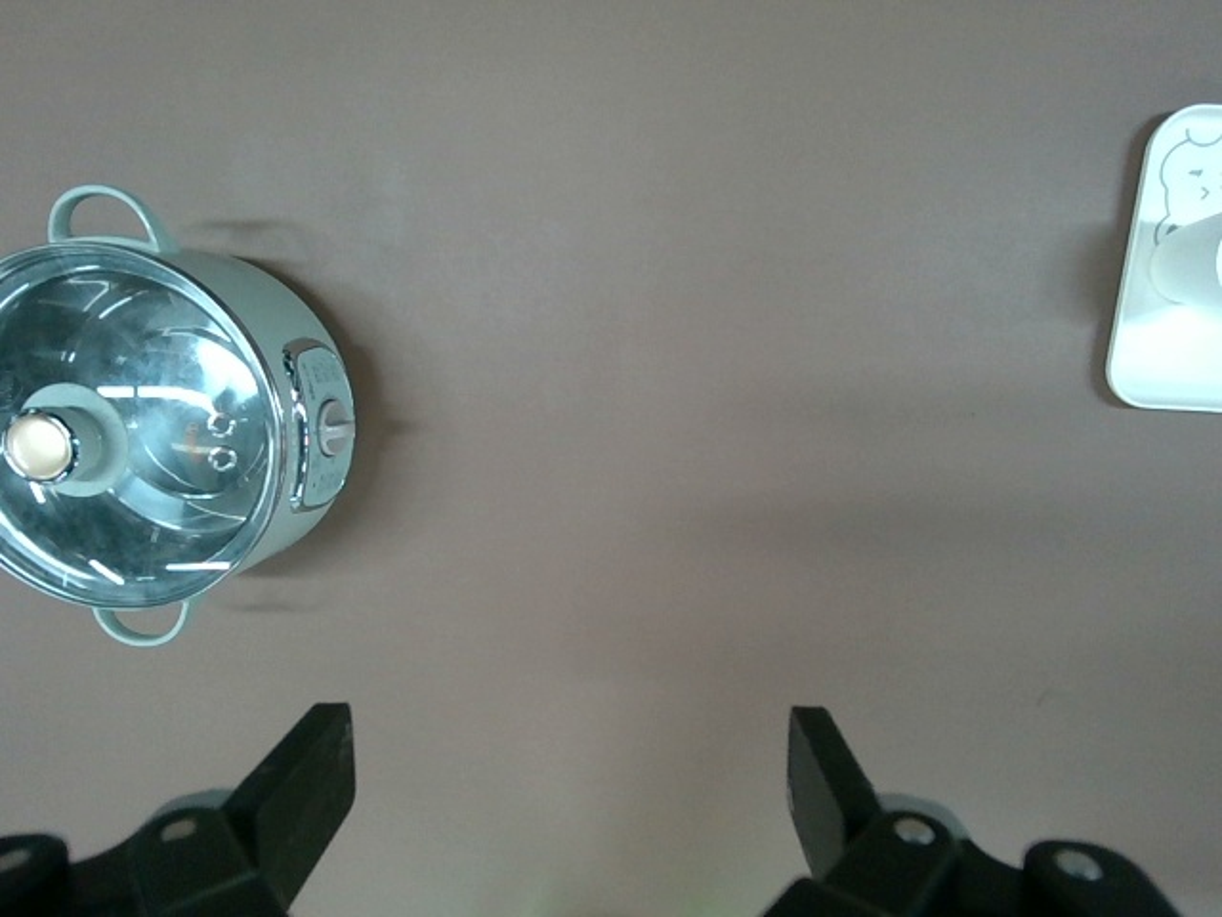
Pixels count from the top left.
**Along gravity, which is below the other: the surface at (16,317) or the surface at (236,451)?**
the surface at (236,451)

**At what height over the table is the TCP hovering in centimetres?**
44.4 centimetres

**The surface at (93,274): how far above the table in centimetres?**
11.6 centimetres

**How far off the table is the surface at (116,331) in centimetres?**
6.3 centimetres

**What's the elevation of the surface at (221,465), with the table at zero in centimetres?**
6.0 centimetres

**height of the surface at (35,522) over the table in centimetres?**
12.1 centimetres

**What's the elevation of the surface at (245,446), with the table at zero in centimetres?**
6.4 centimetres

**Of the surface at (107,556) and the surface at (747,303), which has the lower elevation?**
the surface at (747,303)

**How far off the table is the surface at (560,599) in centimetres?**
0.0 centimetres

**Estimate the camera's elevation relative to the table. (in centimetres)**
59.4 centimetres

